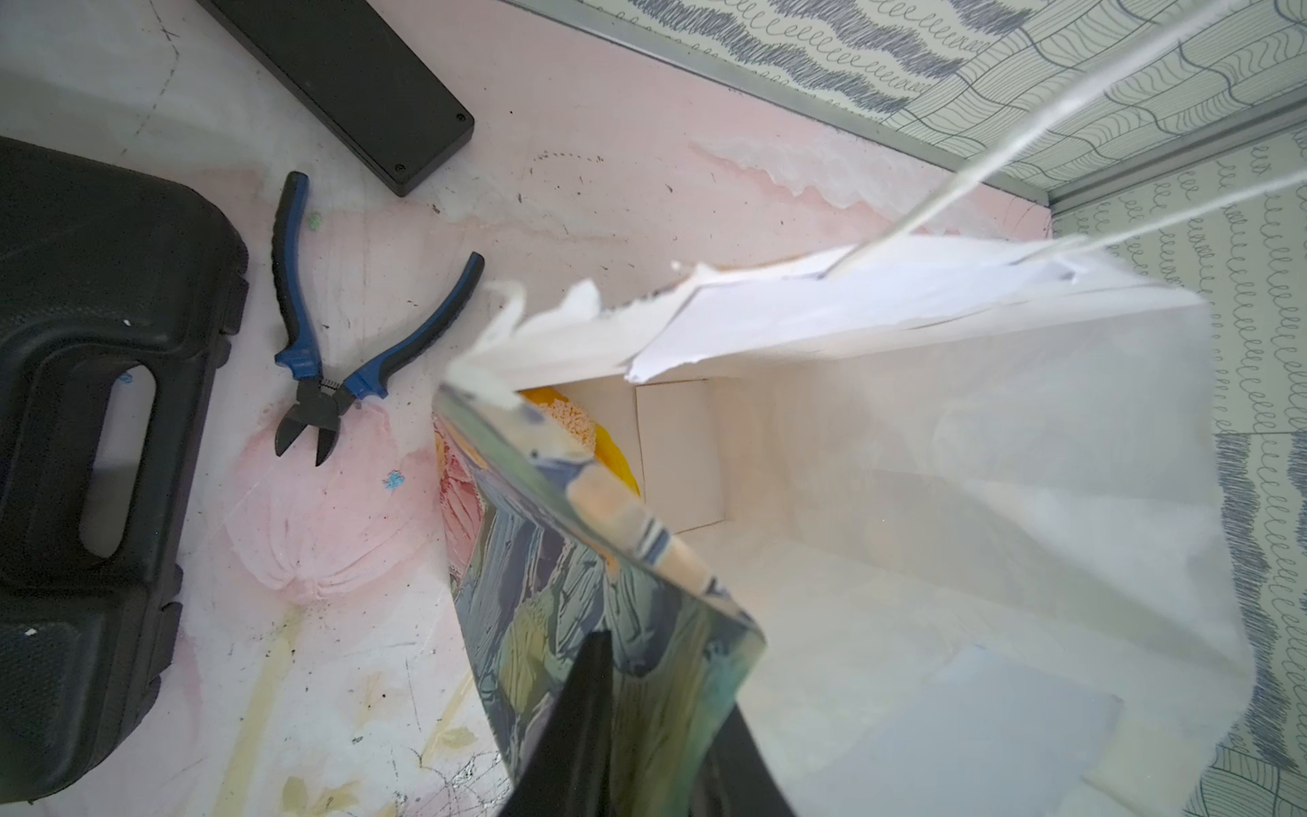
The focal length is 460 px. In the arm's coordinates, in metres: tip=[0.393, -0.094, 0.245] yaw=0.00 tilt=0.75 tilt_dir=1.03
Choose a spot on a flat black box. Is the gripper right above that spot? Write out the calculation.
Flat black box: pixel (352, 71)
Where the gripper would land: (493, 535)
Offset right in the picture ~ -0.095 m
Offset up in the picture ~ 0.256 m
Picture right, in the arm's axes = (cos(yaw), sin(yaw)) = (cos(0.00), sin(0.00)) = (1.000, 0.000)
Picture up, in the arm's axes = (-sin(yaw), cos(yaw)) = (0.000, 1.000)
Move = offset right * picture right + offset up * picture up = -0.095 * (1.000, 0.000) + 0.256 * (0.000, 1.000) = (-0.095, 0.256) m
Goal = tip + move = (0.393, -0.094) + (-0.095, 0.256) = (0.298, 0.162) m
Distance to move = sqrt((-0.095)**2 + 0.256**2) = 0.273 m
Lined up (within 0.02 m)? 0.273 >= 0.02, so no
